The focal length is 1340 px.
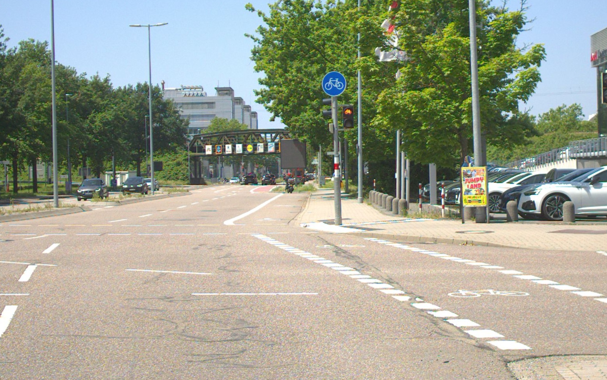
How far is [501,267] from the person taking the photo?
18651 mm

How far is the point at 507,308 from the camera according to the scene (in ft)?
44.0

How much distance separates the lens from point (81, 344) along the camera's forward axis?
11.1 meters

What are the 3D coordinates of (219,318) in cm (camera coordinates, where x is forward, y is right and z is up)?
(1275, -79, -120)

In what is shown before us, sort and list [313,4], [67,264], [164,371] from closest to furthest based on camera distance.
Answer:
[164,371] → [67,264] → [313,4]

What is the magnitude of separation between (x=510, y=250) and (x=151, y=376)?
1405cm

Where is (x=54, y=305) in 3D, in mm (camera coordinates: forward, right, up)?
(13737, -2538, -1167)

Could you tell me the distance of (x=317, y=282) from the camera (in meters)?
16.3

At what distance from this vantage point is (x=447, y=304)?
1393 cm

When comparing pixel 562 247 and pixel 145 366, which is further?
pixel 562 247

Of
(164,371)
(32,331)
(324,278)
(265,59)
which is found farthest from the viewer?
(265,59)

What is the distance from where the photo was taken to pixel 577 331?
38.4 feet

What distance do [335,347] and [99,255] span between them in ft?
39.3

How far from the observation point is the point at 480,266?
61.1 ft

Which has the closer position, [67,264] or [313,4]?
[67,264]

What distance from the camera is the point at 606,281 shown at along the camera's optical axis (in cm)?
1628

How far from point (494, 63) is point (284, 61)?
1787 inches

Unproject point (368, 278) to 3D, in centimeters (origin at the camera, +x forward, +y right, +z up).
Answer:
(1682, 82, -110)

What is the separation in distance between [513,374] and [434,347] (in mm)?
1505

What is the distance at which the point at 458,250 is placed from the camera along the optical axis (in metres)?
22.7

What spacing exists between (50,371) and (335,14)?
56.9 m

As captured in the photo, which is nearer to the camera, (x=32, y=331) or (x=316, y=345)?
(x=316, y=345)

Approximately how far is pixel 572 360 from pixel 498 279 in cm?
660
